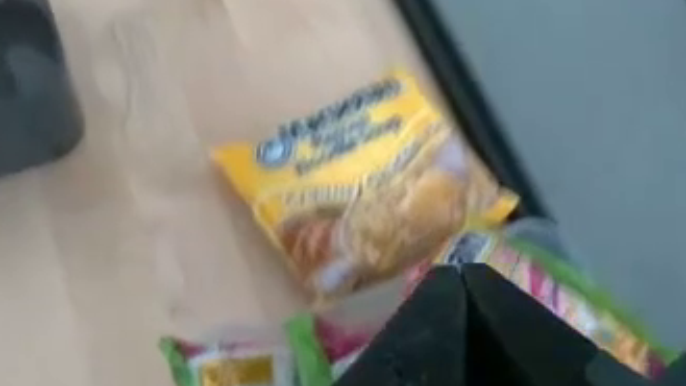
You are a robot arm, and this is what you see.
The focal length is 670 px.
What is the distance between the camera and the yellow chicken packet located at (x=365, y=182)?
~378 millimeters
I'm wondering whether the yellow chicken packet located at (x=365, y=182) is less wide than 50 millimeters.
no
